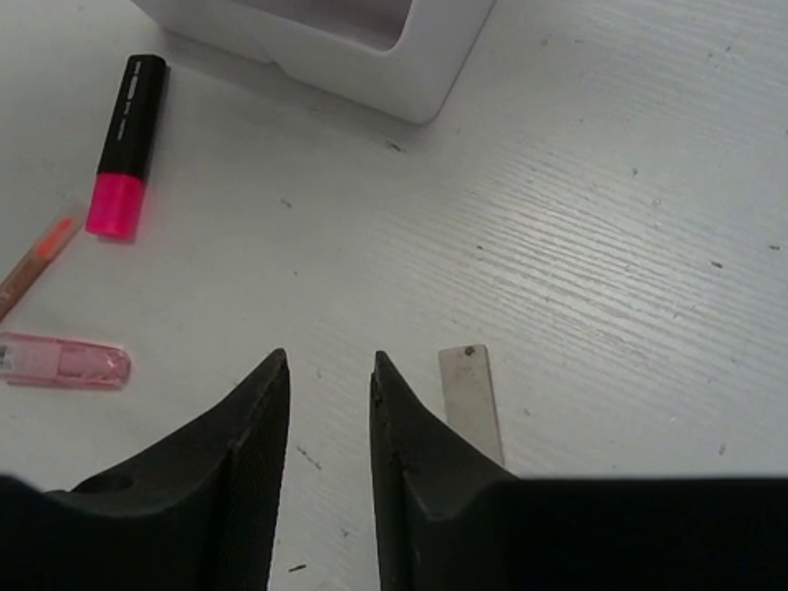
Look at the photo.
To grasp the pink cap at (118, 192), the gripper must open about 0.026 m.
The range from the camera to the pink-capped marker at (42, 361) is 0.347 m.
